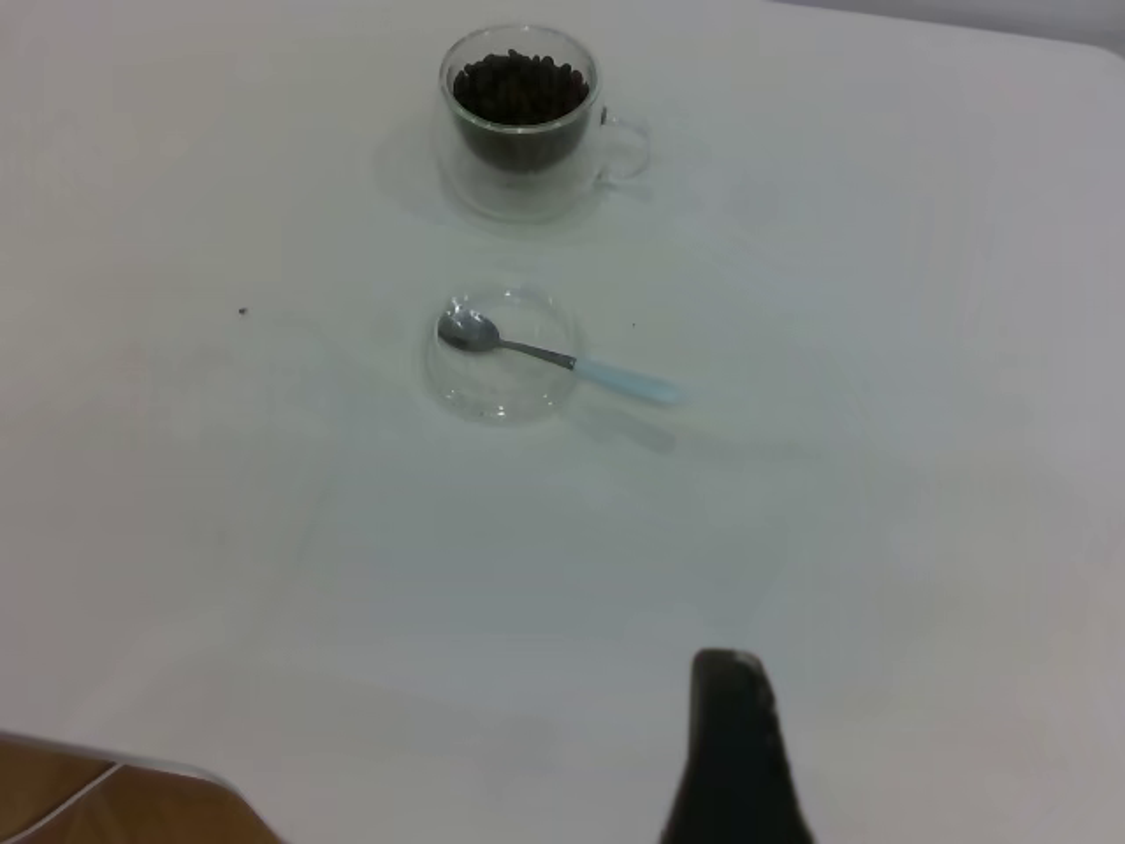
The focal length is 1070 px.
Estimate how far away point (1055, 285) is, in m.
0.60
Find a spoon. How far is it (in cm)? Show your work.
Pixel: (466, 329)
Edges: (440, 323), (674, 386)
Apparent size = √((674 - 440)² + (386 - 323)²) = 242 px
Physical size ≈ 13.0 cm
Distance = focal length · physical size / apparent size = 1070 · 13.0 / 242 = 57.5 cm
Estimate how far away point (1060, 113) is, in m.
0.68
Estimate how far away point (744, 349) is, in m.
0.58
